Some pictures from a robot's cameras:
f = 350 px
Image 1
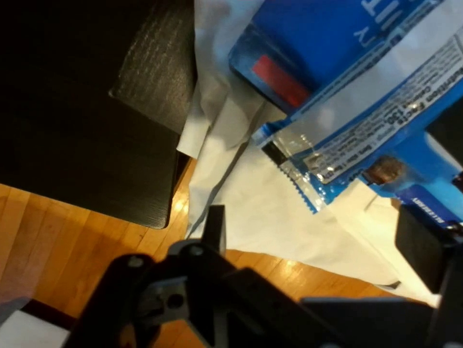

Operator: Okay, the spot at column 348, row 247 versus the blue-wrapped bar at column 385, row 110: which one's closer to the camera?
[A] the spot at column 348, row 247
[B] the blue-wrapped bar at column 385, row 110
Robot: B
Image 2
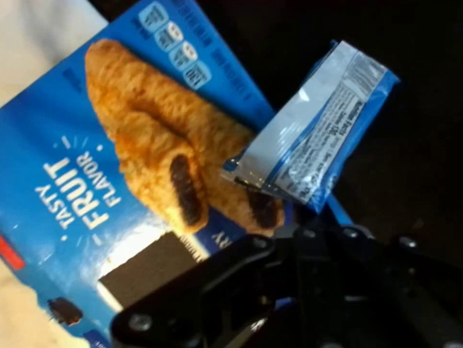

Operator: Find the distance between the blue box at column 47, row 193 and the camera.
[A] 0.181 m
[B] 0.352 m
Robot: A
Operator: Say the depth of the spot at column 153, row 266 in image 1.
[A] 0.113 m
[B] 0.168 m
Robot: A
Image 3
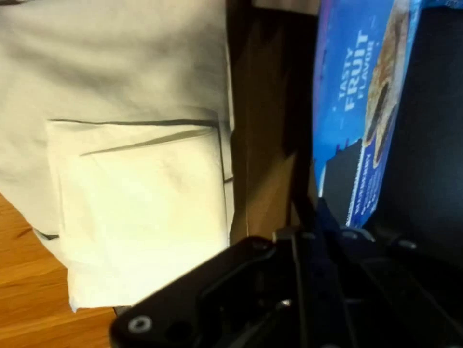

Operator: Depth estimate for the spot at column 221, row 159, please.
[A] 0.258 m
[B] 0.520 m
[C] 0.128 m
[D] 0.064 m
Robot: A
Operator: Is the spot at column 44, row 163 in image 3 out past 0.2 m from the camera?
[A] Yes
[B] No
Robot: A
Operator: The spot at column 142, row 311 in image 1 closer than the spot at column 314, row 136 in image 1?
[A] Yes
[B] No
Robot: A
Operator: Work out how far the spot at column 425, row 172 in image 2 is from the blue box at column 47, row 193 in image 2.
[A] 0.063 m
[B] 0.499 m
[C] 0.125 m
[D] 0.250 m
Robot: D
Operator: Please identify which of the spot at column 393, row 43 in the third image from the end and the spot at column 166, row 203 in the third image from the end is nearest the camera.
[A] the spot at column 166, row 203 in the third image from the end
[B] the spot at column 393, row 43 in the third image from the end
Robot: B
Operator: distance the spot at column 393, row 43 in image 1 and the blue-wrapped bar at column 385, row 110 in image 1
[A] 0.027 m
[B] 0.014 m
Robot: A
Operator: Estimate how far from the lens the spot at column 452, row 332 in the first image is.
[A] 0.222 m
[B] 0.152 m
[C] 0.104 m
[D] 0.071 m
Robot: D
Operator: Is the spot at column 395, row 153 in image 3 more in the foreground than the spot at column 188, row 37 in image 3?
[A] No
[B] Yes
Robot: A
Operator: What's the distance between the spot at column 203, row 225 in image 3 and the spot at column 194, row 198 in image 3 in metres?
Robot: 0.026 m.
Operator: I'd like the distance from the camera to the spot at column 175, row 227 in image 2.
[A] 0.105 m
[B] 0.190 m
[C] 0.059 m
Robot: B
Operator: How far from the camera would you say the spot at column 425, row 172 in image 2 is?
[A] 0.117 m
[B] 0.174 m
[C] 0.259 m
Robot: C
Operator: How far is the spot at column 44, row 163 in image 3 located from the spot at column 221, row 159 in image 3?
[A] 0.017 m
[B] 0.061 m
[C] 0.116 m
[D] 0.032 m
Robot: C
